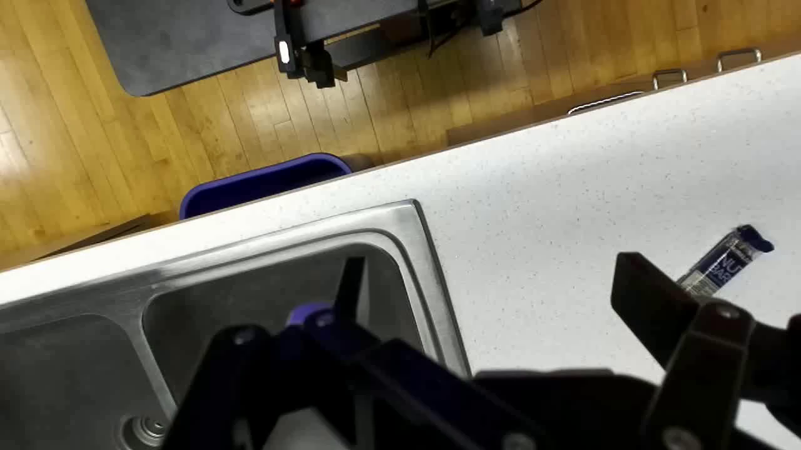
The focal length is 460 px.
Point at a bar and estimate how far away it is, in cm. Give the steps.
Pixel: (726, 262)
Opposite edges: (713, 248), (734, 276)
Apparent size = sqrt((734 - 713)**2 + (276 - 248)**2) = 35 px
Actual size ~ 3.7 cm
Depth = focal length * actual size / apparent size = 460 * 3.7 / 35 = 48.6 cm
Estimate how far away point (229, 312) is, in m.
0.72
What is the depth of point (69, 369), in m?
0.65
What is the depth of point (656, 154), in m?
0.50
